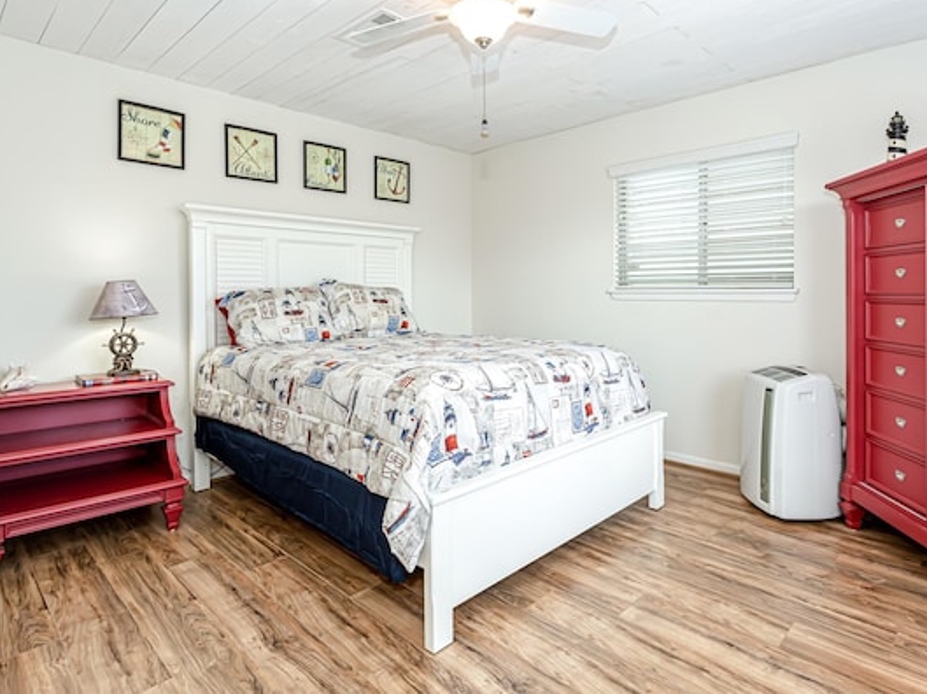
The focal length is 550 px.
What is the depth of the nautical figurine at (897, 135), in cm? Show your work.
Edges: (896, 110), (896, 158)
Real size ≈ 21.8 cm
Size in the image = 158 - 110 = 48 px
Distance from the camera = focal length × real size / size in the image = 550 × 21.8 / 48 = 249.8 cm
